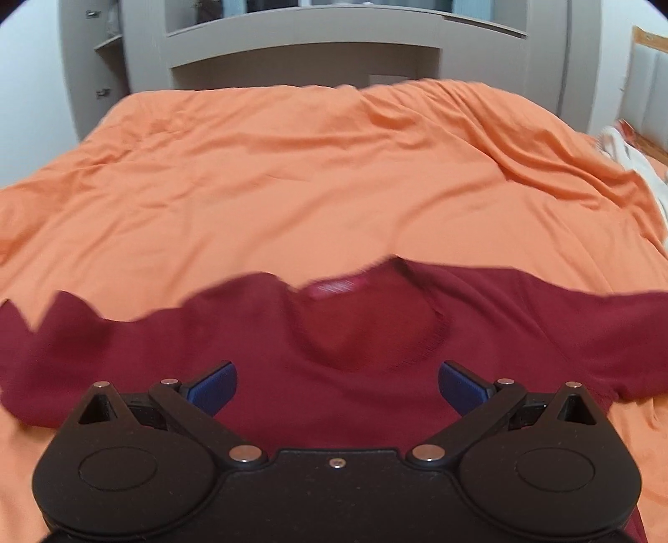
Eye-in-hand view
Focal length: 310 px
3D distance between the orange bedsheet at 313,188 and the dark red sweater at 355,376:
32.2 cm.
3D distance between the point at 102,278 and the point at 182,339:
18.8 cm.
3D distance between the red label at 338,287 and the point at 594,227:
45.2 cm.
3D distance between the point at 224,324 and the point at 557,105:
197.6 cm.
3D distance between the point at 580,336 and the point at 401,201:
30.4 cm.
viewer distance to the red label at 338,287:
30.9 cm.
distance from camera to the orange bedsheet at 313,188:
46.3 cm.
